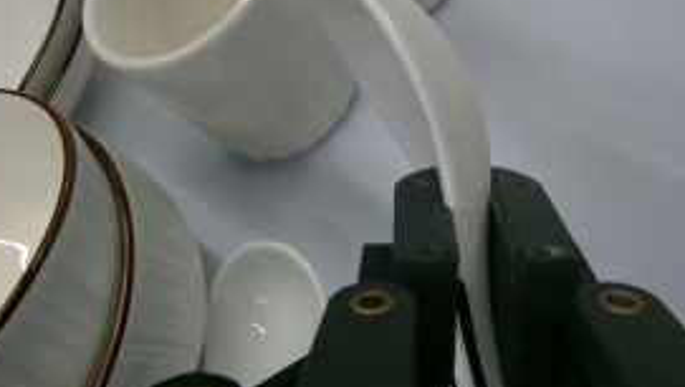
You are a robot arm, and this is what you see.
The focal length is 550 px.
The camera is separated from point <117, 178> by 144mm.
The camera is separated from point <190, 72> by 151mm.
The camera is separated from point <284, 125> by 183mm.
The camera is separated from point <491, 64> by 186mm.
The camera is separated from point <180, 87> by 157mm.
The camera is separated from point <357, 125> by 199mm.
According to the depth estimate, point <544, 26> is 183mm from the camera.
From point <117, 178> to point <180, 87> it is 30mm.
